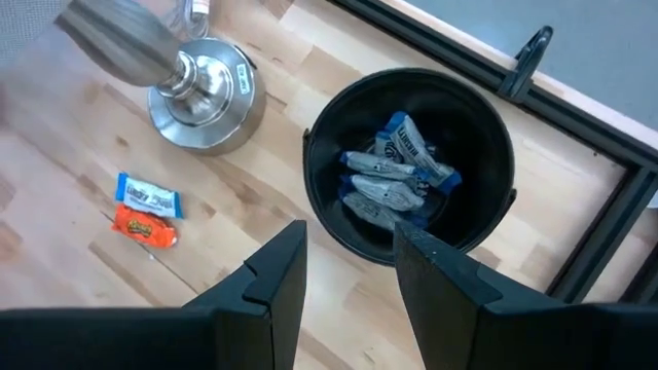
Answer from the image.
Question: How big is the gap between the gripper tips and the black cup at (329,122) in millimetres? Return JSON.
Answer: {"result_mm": 171}

